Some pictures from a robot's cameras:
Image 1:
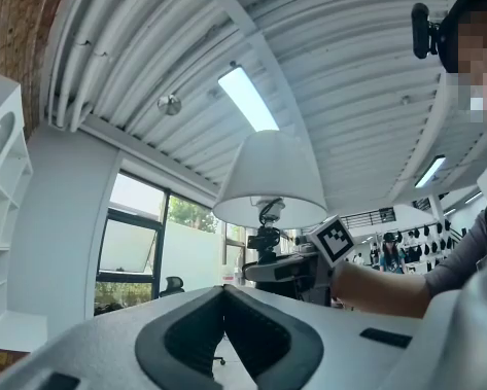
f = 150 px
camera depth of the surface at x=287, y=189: 0.2 m
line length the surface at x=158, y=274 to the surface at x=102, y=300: 0.9 m
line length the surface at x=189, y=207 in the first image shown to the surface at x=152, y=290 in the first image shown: 1.6 m
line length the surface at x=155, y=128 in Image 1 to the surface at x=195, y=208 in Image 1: 1.7 m
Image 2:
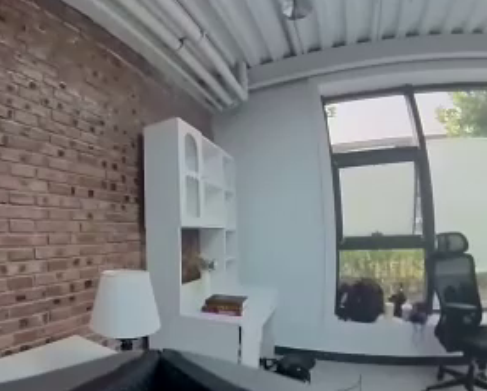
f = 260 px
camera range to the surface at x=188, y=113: 2.4 m
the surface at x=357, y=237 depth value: 2.6 m
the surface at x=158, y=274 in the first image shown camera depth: 1.9 m
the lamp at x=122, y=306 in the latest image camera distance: 0.6 m
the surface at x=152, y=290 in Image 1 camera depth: 1.8 m
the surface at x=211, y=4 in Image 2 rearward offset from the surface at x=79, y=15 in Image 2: 0.6 m
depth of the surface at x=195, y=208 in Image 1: 3.0 m
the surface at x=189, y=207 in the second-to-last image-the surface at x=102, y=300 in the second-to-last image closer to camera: the surface at x=102, y=300 in the second-to-last image
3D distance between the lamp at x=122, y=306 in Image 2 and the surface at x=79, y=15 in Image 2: 1.6 m
